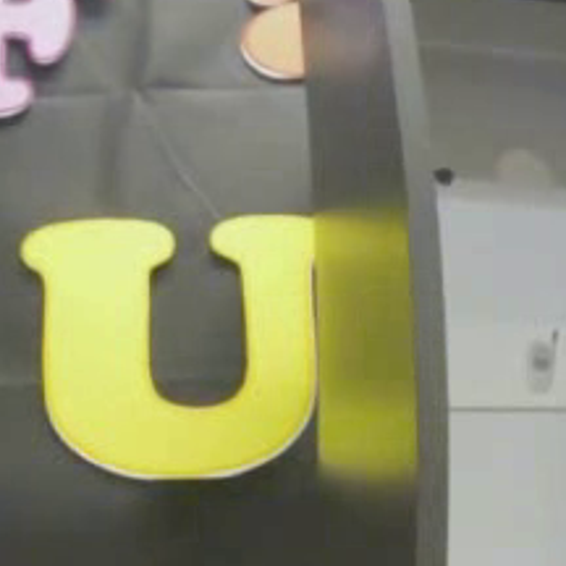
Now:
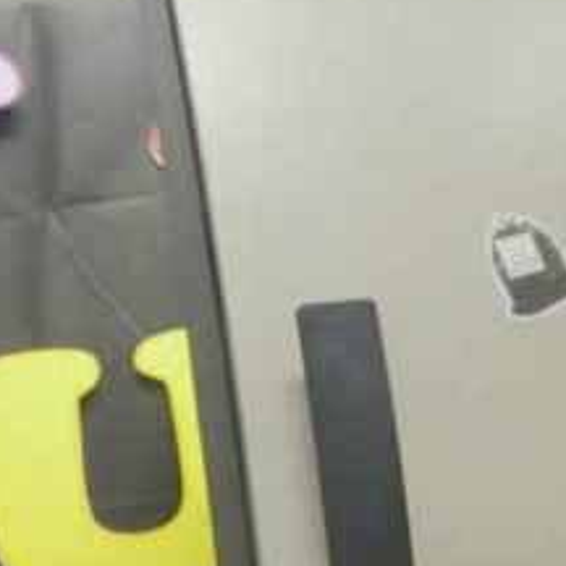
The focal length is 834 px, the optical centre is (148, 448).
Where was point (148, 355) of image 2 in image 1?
[224, 235]
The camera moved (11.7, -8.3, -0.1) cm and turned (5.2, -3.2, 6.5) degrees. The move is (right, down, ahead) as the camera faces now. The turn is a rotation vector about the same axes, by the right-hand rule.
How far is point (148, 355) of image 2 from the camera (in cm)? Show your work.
Match in image 1: (224, 235)
Lens distortion: too large to triangulate
Depth ~ 96.3 cm
